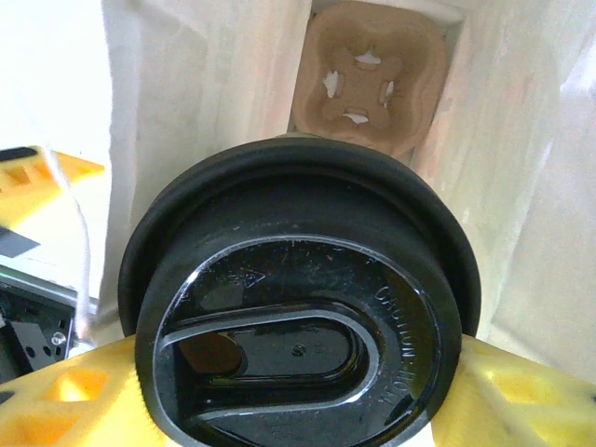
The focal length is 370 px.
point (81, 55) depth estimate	0.329m
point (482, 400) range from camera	0.067m
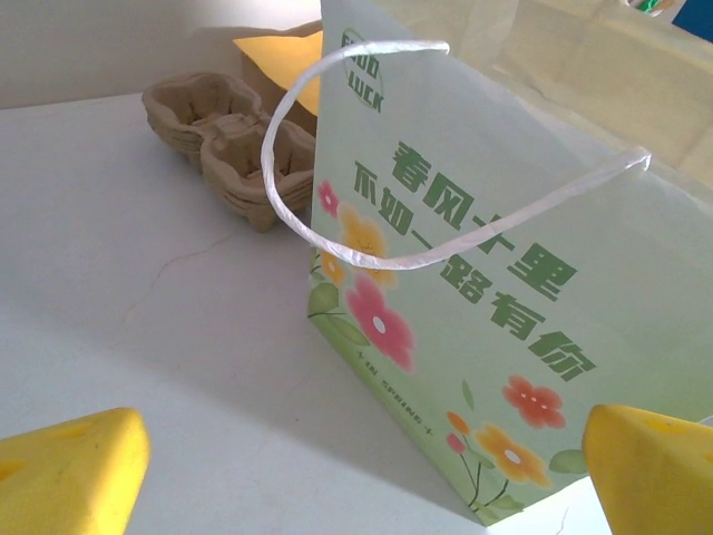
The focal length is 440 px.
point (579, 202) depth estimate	0.131m
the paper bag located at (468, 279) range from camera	0.184m
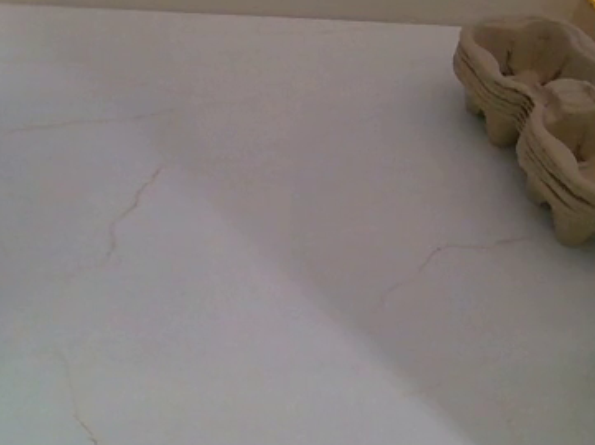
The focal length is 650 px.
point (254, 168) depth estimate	0.489m
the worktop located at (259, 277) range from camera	0.419m
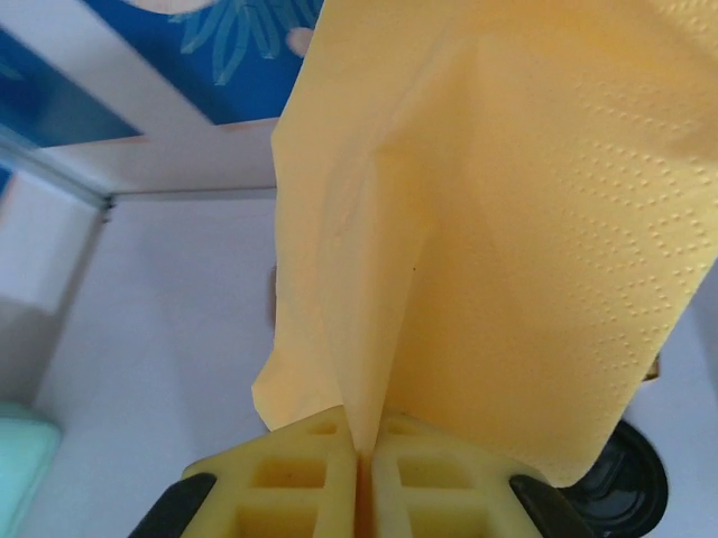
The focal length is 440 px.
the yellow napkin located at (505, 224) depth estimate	0.100m
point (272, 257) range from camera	0.601m
